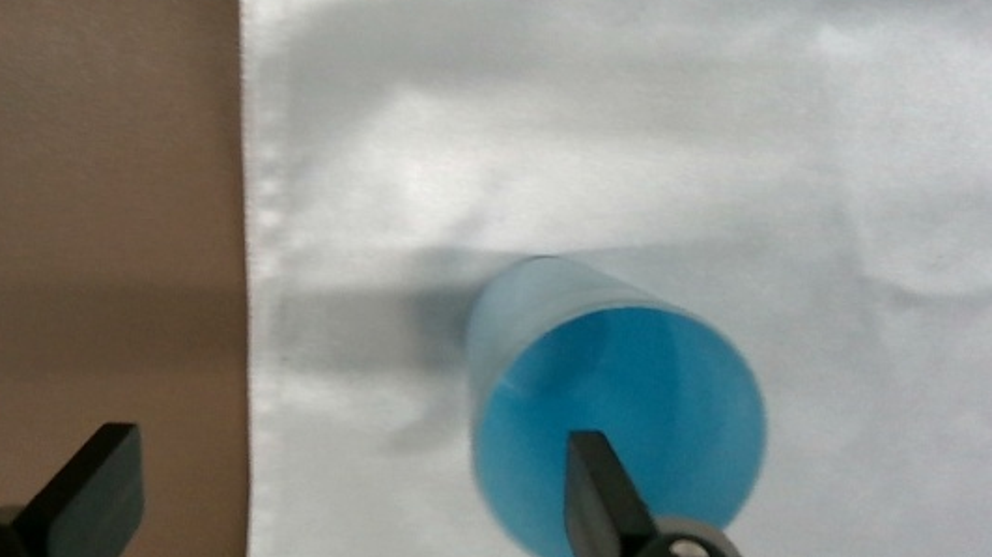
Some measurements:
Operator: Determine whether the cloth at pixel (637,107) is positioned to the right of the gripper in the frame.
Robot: Yes.
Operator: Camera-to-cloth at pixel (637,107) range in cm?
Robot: 25.1 cm.
